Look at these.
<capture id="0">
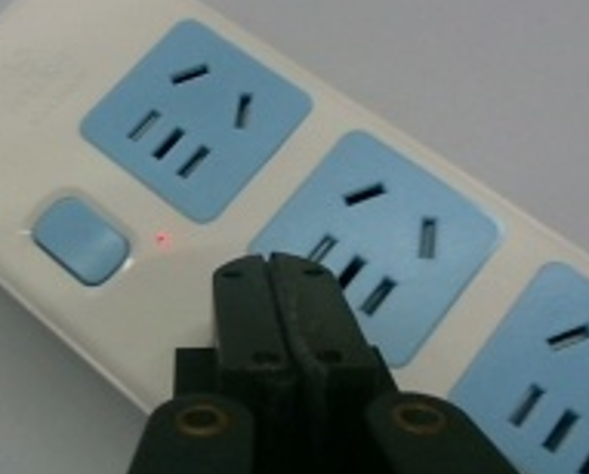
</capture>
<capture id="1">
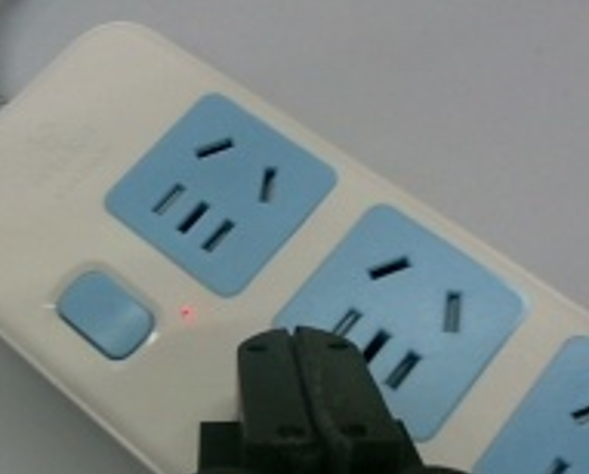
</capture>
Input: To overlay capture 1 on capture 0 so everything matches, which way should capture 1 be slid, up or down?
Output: up
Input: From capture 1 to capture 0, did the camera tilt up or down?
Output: down
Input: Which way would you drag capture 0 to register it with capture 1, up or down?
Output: down
